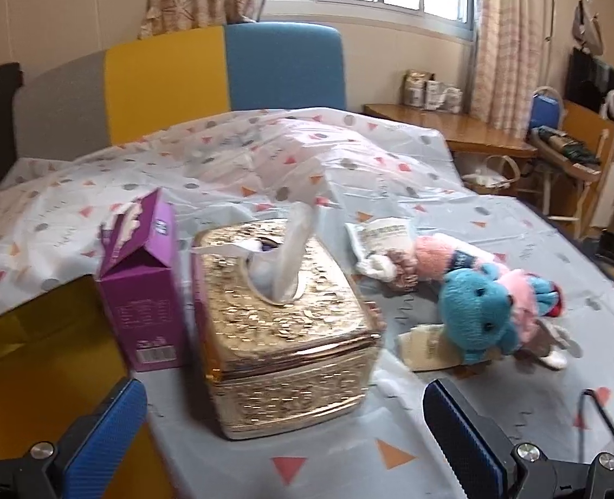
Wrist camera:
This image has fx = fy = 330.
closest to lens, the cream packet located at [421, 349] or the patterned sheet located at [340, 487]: the patterned sheet
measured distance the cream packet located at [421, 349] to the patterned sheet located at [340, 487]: 14.6 cm
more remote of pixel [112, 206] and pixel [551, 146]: pixel [551, 146]
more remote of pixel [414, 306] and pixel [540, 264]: pixel [540, 264]
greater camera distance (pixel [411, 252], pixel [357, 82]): pixel [357, 82]
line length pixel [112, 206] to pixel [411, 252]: 50.8 cm
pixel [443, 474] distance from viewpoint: 20.4 cm
